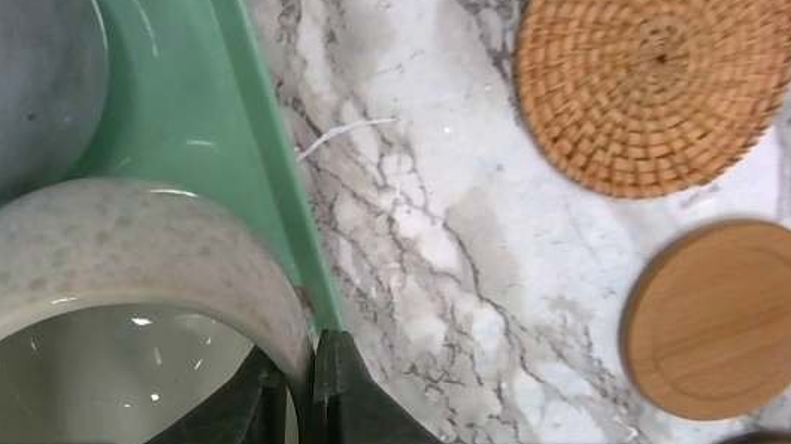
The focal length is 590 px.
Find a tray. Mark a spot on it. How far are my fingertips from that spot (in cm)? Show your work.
Where the fingertips would meet: at (305, 338), depth ≈ 14.9 cm
Tray: at (193, 85), depth ≈ 20.4 cm
Ahead = object depth - fingertip depth = 20.4 - 14.9 = 5.5 cm
Right of the fingertips ≈ -4.2 cm
Down from the fingertips ≈ -8.1 cm
Distance = √(ahead² + right² + down²) = √(5.5² + (-4.2)² + (-8.1)²) = 10.7 cm
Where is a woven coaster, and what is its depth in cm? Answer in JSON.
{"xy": [658, 48], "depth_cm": 21.2}
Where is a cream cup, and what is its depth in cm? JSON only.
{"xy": [78, 265], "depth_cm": 10.1}
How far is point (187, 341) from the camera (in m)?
0.156
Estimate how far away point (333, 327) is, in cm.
22.7
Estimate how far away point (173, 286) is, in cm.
10.3
